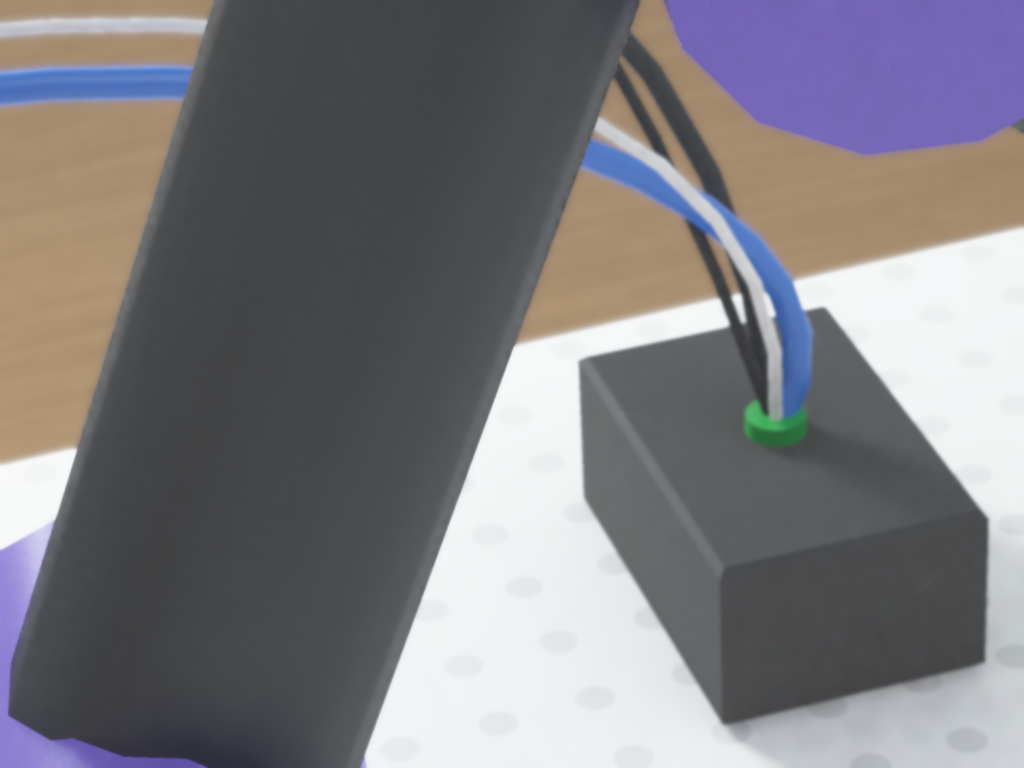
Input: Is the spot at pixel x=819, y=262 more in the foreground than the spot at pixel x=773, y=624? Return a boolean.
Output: false
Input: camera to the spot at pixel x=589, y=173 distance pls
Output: I'd say 97.1 inches.
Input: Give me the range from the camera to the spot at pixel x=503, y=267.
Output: Somewhere near 25.1 inches.
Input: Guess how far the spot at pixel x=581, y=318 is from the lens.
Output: Looks like 91.4 inches.
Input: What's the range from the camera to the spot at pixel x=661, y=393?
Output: Estimated at 39.2 inches.
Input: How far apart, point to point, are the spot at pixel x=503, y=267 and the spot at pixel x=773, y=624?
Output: roughly 12.7 inches
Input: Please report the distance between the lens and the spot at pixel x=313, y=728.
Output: Roughly 26.7 inches from the viewpoint.
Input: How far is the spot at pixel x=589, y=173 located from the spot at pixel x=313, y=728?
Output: approx 71.0 inches
